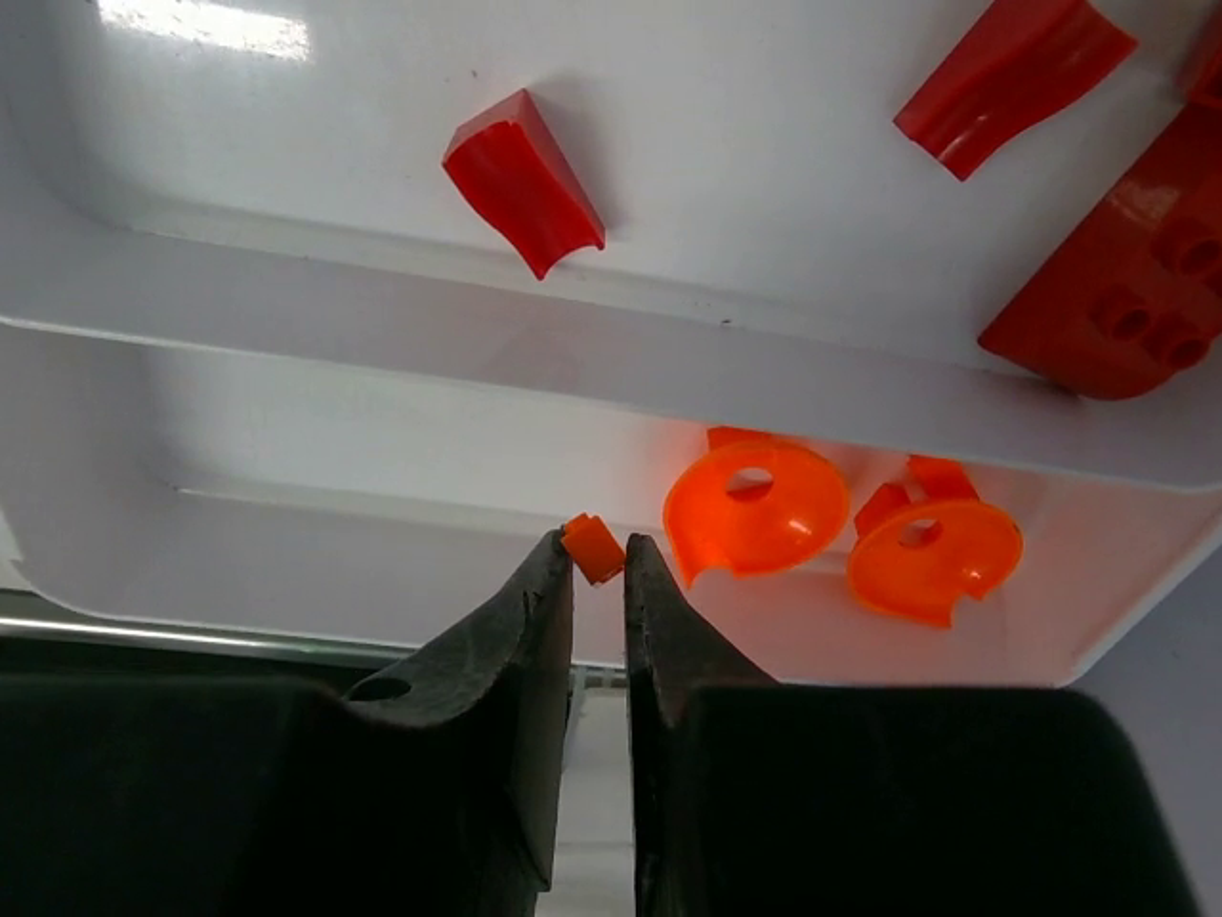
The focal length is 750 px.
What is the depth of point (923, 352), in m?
0.178
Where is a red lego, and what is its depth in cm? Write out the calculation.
Position in the image: (506, 163)
Edges: (480, 215), (568, 165)
Size in pixels = √((568 − 480)² + (215 − 165)²) = 101 px
Real size ≈ 1.9 cm
Depth = focal length × real size ÷ size in pixels = 750 × 1.9 ÷ 101 = 14.1 cm
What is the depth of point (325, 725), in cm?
3.8
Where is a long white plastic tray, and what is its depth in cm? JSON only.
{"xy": [799, 277], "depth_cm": 16.5}
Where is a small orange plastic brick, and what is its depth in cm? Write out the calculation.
Position in the image: (587, 539)
Edges: (572, 519), (614, 576)
Size in pixels = √((614 − 572)² + (576 − 519)²) = 71 px
Real size ≈ 1.3 cm
Depth = focal length × real size ÷ size in pixels = 750 × 1.3 ÷ 71 = 13.7 cm
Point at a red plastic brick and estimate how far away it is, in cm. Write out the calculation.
Position in the image: (1033, 56)
Edges: (967, 34), (1048, 115)
Size in pixels = √((1048 − 967)² + (115 − 34)²) = 115 px
Real size ≈ 2.0 cm
Depth = focal length × real size ÷ size in pixels = 750 × 2.0 ÷ 115 = 13.0 cm
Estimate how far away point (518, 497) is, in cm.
21.1
